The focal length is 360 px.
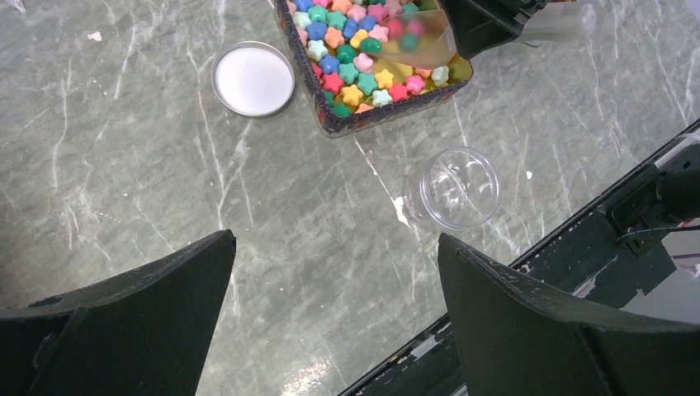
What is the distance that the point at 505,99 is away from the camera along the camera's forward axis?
0.450 meters

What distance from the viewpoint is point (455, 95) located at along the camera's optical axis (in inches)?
17.13

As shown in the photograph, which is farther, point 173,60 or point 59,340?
point 173,60

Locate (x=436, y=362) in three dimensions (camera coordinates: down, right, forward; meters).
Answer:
(0.171, 0.092, 0.372)

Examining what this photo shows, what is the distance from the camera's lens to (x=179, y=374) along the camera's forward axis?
0.104m

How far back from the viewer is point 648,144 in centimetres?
48.8

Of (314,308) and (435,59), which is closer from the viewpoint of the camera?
(314,308)

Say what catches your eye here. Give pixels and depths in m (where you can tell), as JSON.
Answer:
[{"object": "square gold tin", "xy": [324, 115], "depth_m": 0.356}, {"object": "clear round jar", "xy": [459, 188]}]

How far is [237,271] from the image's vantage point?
1.139 feet

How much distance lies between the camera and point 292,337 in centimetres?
34.8

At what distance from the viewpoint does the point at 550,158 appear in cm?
44.8

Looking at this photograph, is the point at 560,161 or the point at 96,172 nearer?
the point at 96,172

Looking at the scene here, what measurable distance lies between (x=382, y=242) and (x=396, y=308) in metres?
0.070

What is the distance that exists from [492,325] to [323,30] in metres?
0.375

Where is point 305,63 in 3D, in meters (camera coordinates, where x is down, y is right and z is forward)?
(-0.136, -0.043, 0.352)

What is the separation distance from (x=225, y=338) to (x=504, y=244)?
0.318 meters

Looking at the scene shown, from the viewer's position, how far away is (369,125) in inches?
15.71

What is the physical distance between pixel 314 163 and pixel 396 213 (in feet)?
0.341
